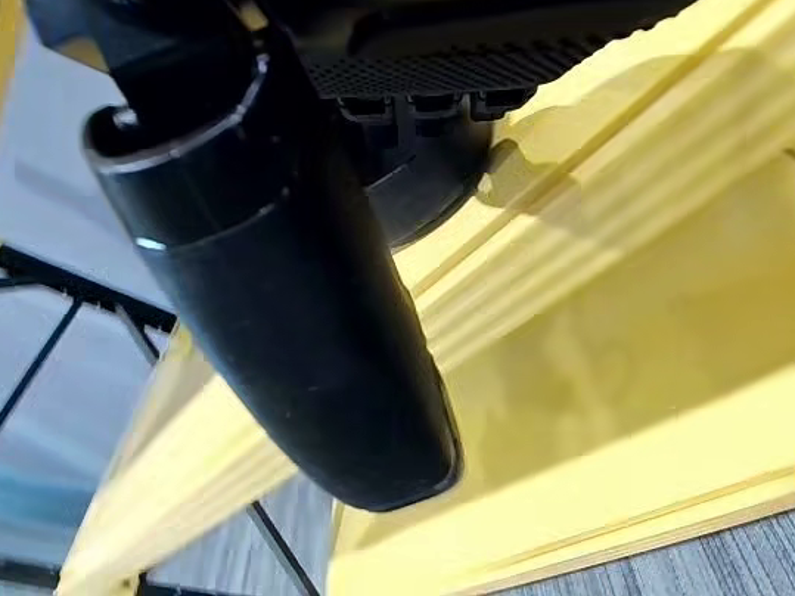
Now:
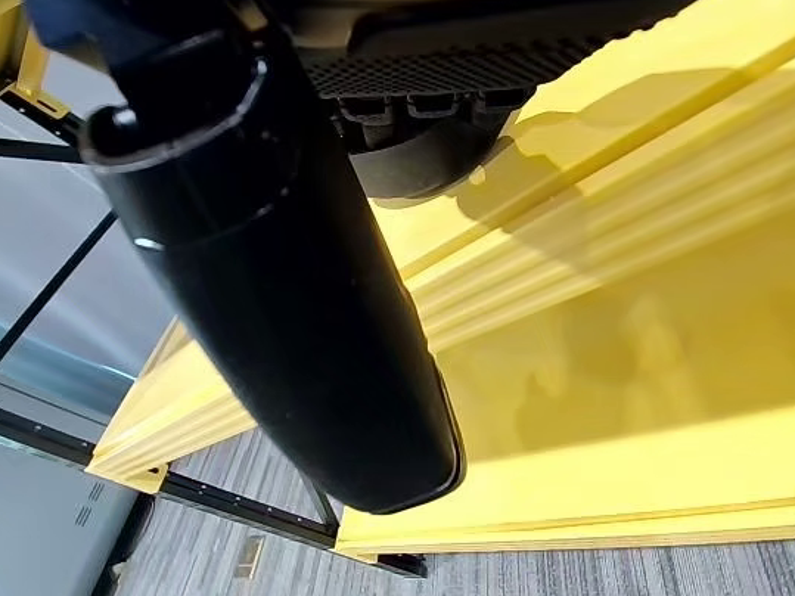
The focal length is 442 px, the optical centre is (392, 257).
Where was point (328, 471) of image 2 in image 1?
on the gripper
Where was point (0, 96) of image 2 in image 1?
out of view
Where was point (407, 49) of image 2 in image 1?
on the gripper
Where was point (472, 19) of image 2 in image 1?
on the gripper
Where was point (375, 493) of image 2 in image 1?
on the gripper
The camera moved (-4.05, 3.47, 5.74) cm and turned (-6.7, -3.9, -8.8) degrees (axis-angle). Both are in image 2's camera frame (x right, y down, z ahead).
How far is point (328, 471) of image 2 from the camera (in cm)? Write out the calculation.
In image 1: it moves with the camera, so can't triangulate
Depth ≈ 7.8 cm
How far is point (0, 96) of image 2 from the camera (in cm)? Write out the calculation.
In image 1: out of view, so can't triangulate
Depth ≈ 60.3 cm
